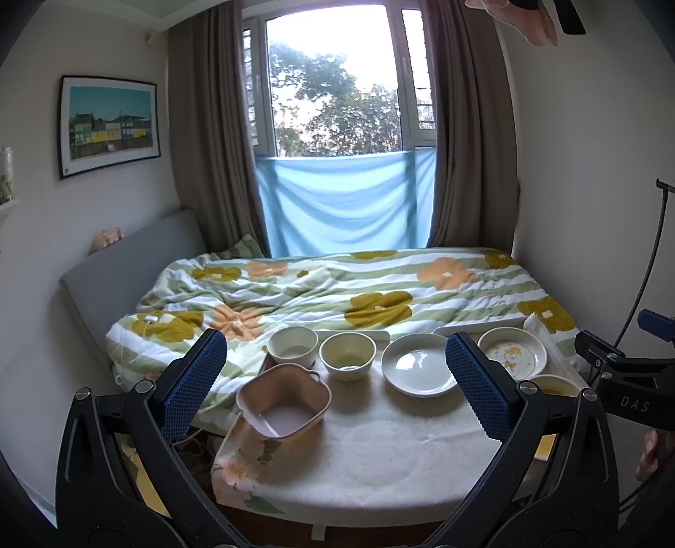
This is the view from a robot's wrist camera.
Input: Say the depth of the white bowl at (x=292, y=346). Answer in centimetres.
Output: 60.4 centimetres
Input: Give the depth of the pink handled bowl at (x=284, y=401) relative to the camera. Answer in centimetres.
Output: 46.4 centimetres
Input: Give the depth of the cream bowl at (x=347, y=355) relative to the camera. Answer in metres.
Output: 0.551 metres
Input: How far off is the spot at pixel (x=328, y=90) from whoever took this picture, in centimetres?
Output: 142.8 centimetres
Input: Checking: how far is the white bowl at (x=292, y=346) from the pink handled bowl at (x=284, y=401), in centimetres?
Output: 16.0 centimetres
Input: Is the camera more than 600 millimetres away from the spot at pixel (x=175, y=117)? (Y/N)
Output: Y
